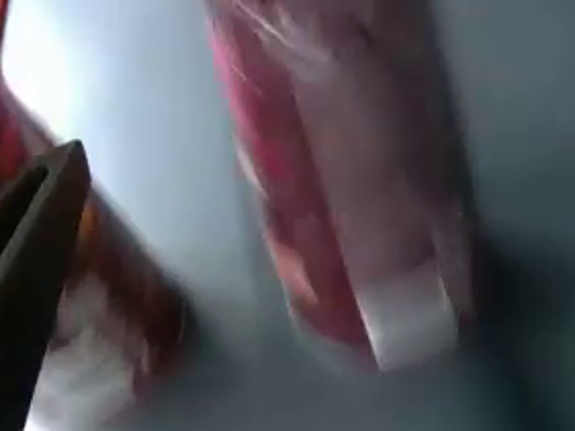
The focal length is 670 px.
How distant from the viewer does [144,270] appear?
0.220 metres

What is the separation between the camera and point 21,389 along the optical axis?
0.311ft

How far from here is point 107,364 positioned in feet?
0.690

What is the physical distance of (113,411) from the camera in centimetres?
20.5

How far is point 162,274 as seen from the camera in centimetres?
22.6

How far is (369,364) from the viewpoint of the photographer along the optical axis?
0.653ft

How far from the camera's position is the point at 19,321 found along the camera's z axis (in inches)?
3.69

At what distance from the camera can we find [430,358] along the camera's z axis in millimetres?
197
